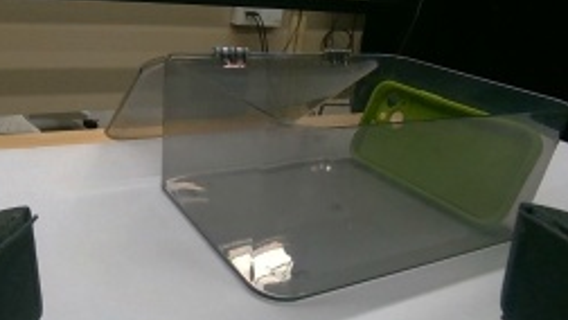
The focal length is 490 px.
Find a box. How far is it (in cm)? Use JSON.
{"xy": [357, 163], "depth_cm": 23.4}
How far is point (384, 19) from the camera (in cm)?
146.3
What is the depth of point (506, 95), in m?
0.349
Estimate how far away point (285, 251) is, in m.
0.246
